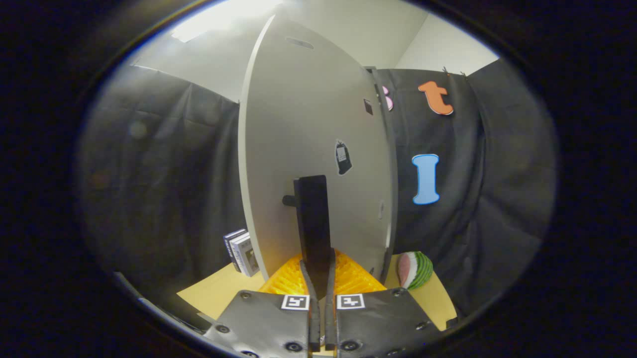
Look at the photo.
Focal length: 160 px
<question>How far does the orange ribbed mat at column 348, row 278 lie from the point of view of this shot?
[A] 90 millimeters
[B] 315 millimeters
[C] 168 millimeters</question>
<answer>[A] 90 millimeters</answer>
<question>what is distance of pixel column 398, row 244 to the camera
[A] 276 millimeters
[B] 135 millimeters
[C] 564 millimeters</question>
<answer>[C] 564 millimeters</answer>
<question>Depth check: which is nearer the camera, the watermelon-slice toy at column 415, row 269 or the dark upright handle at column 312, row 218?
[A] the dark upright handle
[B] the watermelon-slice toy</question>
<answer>[A] the dark upright handle</answer>
